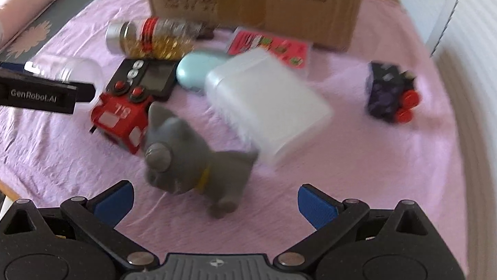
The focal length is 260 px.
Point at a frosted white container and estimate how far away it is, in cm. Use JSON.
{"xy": [266, 98], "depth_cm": 17.4}
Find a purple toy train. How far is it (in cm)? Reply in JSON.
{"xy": [391, 95], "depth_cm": 17.7}
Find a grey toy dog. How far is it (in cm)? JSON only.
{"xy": [187, 161], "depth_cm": 14.3}
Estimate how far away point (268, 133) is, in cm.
16.0
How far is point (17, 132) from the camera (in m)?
0.22
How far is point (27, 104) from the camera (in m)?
0.14
